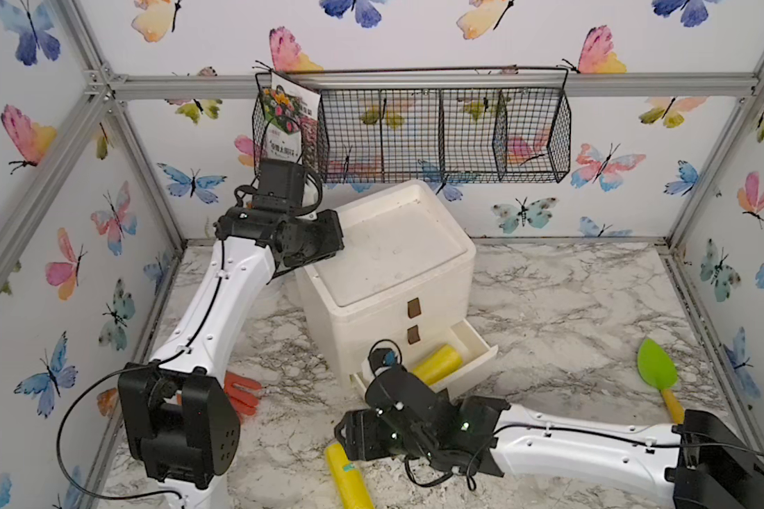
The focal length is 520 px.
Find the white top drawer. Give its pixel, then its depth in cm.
(412, 305), 85.5 cm
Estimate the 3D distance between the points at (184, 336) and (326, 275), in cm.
34.3
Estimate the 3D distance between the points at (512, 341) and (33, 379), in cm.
83.4
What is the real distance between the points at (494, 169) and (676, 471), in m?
0.671
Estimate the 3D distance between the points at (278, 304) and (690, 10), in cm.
93.2
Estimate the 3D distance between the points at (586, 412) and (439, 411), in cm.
46.3
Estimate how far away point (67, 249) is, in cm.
90.0
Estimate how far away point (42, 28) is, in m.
0.820
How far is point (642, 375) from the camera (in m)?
1.008
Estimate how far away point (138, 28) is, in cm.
89.3
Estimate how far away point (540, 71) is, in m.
0.953
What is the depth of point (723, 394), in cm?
100.4
